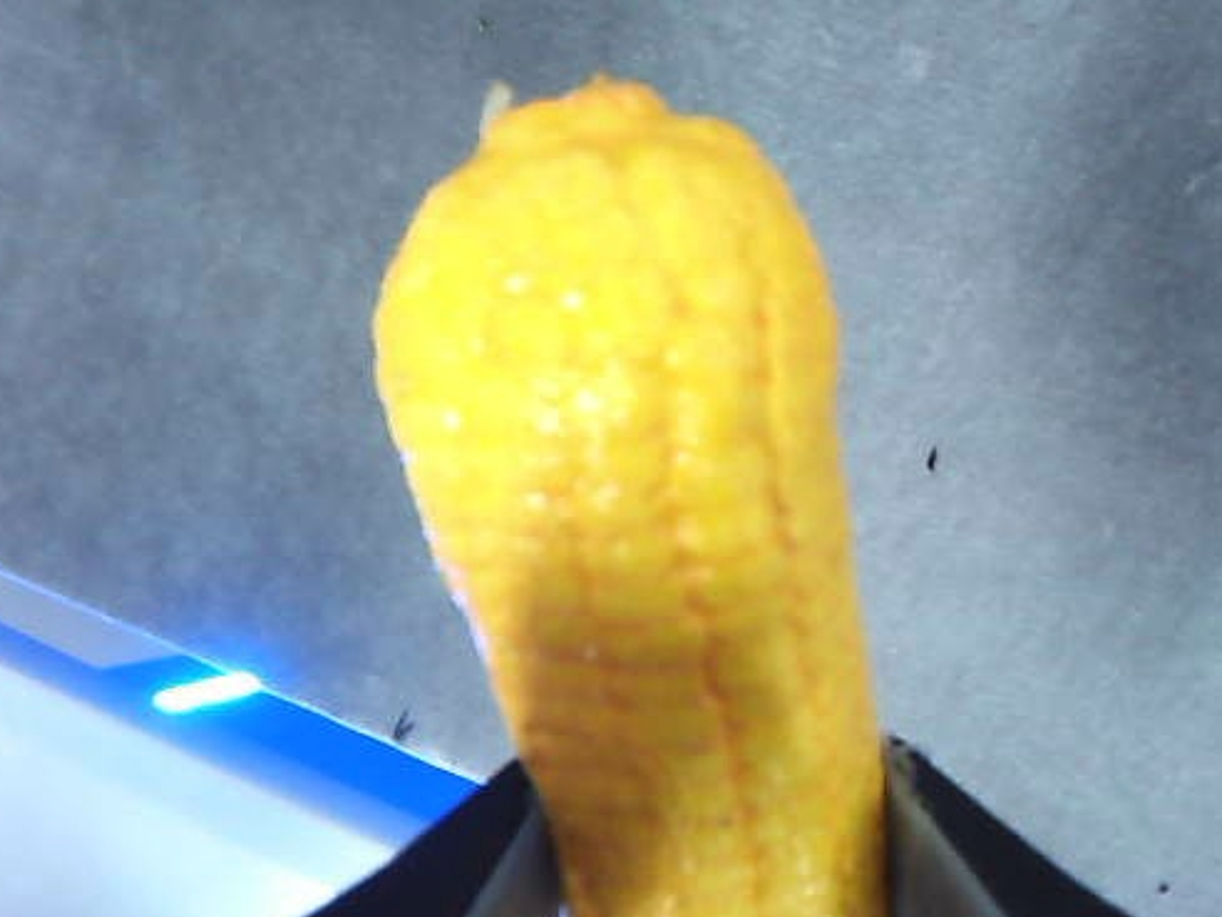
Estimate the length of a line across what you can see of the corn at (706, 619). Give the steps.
Real size ≈ 3.8 cm
Endpoints: (479, 644), (857, 603)
Size in pixels = √((857 - 479)² + (644 - 603)²) = 380 px
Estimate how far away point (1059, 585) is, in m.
0.288
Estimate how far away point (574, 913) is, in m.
0.089
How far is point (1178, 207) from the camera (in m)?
0.272
